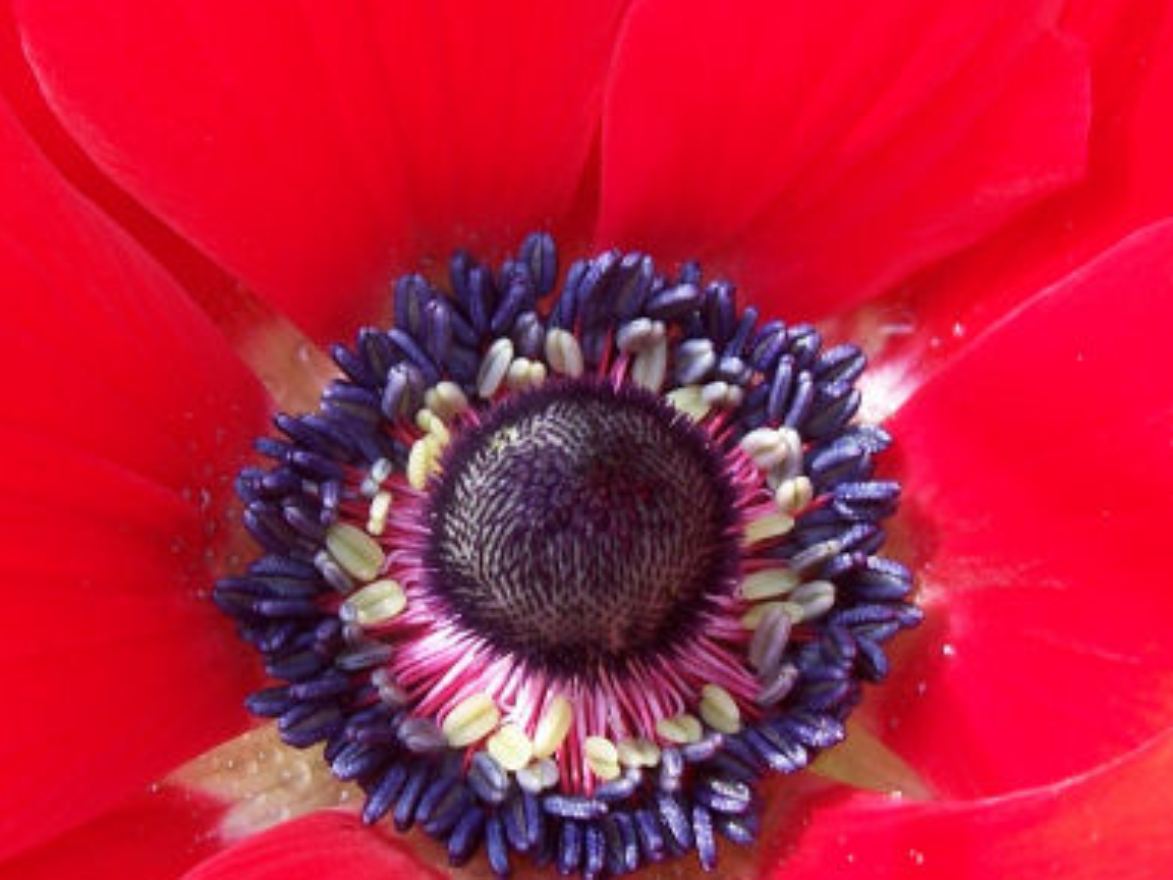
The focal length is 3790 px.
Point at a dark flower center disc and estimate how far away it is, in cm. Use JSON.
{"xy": [566, 560], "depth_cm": 13.8}
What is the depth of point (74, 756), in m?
0.130
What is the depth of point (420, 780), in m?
0.135
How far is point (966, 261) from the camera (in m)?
0.138
